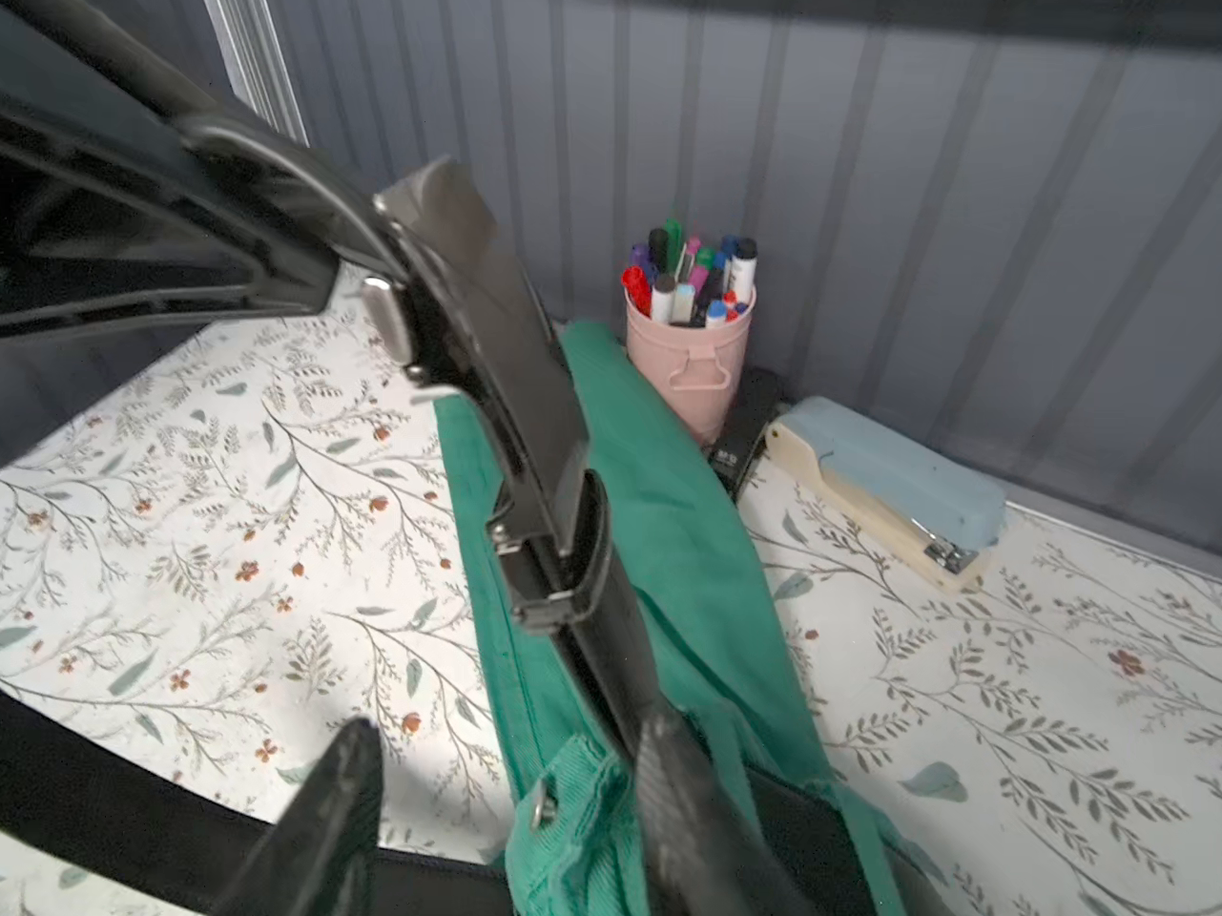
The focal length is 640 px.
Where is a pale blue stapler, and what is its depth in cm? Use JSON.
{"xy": [929, 509], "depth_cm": 39.8}
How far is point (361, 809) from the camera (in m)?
0.074
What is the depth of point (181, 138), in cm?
10.8
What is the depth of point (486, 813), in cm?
35.1
